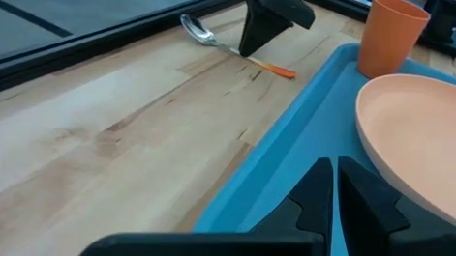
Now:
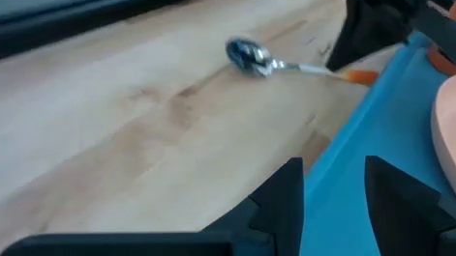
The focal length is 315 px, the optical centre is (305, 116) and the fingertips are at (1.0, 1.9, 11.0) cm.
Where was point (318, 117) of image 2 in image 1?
[249, 130]
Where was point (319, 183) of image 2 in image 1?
[238, 189]
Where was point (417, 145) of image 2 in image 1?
[349, 148]
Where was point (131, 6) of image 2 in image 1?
[57, 59]
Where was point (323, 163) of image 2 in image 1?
[244, 170]
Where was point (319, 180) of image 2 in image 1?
[238, 186]
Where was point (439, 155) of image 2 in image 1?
[369, 155]
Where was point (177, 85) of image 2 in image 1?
[106, 122]
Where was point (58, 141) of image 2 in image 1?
out of view
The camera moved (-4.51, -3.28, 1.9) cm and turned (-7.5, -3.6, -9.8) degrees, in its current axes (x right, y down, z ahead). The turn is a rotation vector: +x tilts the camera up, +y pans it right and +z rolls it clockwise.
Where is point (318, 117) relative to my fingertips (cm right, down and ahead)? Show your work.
Same point in image 1: (249, 130)
Lens distortion: small
Corrected for the turn = (249, 130) rotated by (7.5, 3.6, 9.8) degrees = (271, 81)
Disparity in x = 271 − 318 = -47 px
Pixels from centre = 271 − 305 = -34 px
Depth = (focal length × move right − pixels from centre × move ahead) ÷ disparity = (315 × (-4.51) − (-34) × 1.9) ÷ (-47) = (-1420.65 − (-64.6)) ÷ (-47) = -1356.05 ÷ (-47) = 28.9 cm
Right of the camera = (x − centre x) × depth ÷ focal length = (318 − 305) × 28.9 ÷ 315 = 1.2 cm
Down from the camera = (y − centre y) × depth ÷ focal length = (117 − 116) × 28.9 ÷ 315 = 0.1 cm
Offset = (right, down, depth) − fingertips = (1.2, 0.1, 28.9) − (1.0, 1.9, 11.0) = (0.2, -1.8, 17.9) cm
If I closed now, would that point be between the fingertips? no
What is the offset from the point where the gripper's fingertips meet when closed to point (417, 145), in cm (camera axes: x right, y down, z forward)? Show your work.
Same point in image 1: (349, 148)
Lens distortion: small
Corrected for the turn = (349, 148) rotated by (7.5, 3.6, 9.8) degrees = (366, 116)
Disparity in x = 366 − 417 = -51 px
Pixels from centre = 366 − 305 = 61 px
Depth = (focal length × move right − pixels from centre × move ahead) ÷ disparity = (315 × (-4.51) − 61 × 1.9) ÷ (-51) = (-1420.65 − 115.9) ÷ (-51) = -1536.55 ÷ (-51) = 30.1 cm
Right of the camera ≈ 10.9 cm
Down from the camera ≈ 2.8 cm
Offset = (right, down, depth) − fingertips = (10.9, 2.8, 30.1) − (1.0, 1.9, 11.0) = (9.9, 0.9, 19.1) cm
If I closed now, would that point be between the fingertips? no
